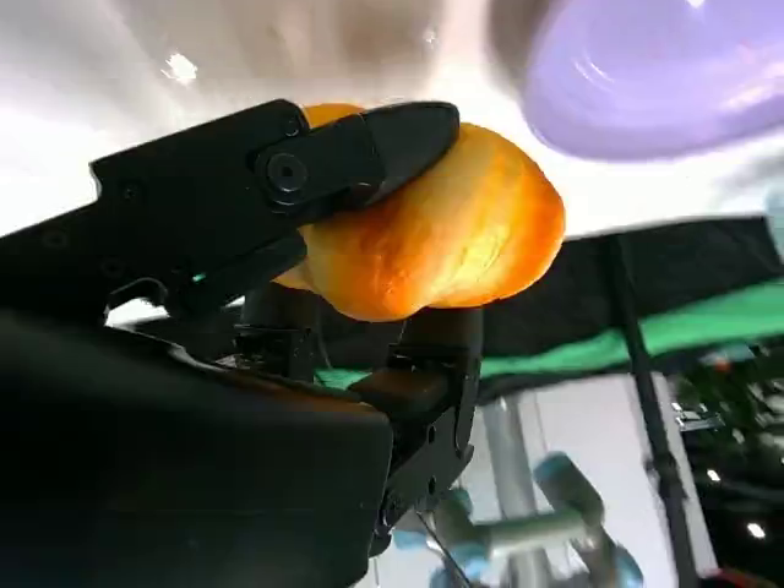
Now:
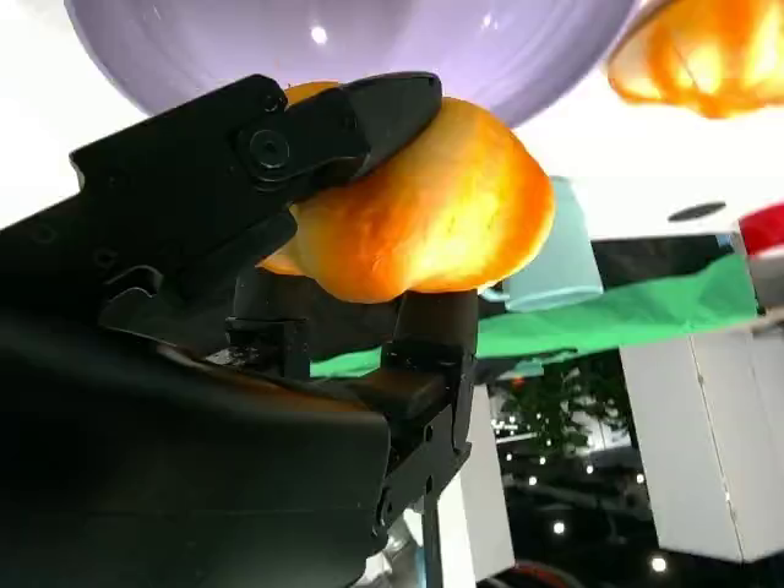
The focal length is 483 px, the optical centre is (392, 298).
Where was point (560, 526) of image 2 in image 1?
[757, 529]
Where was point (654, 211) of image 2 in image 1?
out of view
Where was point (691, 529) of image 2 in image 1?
out of view
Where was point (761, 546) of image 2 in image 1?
out of view
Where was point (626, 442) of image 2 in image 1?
out of view
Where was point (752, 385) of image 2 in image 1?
out of view
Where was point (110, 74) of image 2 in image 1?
[525, 90]
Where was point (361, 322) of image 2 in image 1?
[570, 314]
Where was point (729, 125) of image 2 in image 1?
out of view
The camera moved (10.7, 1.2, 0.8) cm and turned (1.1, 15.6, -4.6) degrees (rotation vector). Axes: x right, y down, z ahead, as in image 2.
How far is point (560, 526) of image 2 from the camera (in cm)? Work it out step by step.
Same point in image 1: (757, 529)
Lens distortion: small
Without the rotation = (757, 529) rotated by (-1.1, -15.6, 4.6) degrees = (568, 527)
Shift in x = 568 − 560 = 8 px, too small to triangulate
Estimated depth ≈ 405.7 cm
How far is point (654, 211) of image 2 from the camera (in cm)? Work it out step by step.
Same point in image 1: out of view, so can't triangulate
Estimated depth ≈ 49.7 cm
